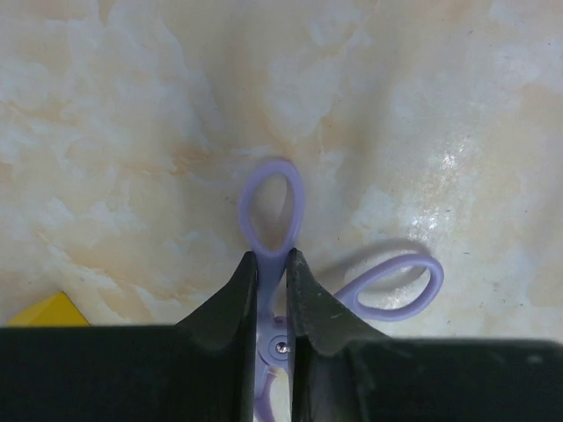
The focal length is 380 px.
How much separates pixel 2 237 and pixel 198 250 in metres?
0.08

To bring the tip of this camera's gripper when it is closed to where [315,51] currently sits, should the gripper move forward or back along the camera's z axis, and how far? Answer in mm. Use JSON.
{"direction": "back", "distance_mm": 20}

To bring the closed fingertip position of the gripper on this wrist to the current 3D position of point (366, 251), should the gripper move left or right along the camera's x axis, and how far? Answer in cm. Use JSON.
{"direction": "right", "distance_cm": 3.7}

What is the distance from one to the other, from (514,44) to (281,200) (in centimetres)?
9.5

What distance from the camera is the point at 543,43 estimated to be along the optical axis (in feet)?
0.42

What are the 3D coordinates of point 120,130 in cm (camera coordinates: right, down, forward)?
(-6.0, -3.0, 13.9)

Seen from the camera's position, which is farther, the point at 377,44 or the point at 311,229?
the point at 311,229

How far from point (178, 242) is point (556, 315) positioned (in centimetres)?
16.2

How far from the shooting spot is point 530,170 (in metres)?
0.14

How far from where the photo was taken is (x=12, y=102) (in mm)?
137

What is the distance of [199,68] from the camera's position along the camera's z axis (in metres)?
0.13

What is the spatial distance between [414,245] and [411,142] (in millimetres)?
42

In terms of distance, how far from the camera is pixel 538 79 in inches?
5.14

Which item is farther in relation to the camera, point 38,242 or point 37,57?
point 38,242

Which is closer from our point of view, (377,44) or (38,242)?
(377,44)

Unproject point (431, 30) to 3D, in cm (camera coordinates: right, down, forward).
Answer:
(5.0, -6.0, 12.6)

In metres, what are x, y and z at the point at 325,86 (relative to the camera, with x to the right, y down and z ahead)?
(0.015, -0.043, 0.133)

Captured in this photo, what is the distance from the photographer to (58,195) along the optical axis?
14.9cm

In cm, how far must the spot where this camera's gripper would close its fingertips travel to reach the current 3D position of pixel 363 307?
4.5

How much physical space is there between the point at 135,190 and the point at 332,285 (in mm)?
88

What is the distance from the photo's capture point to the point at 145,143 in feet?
0.46

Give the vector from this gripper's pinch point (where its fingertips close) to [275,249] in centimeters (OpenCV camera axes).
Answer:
(0.1, -0.4, 0.5)

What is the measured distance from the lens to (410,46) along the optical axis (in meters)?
0.13

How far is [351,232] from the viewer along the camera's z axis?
0.496ft
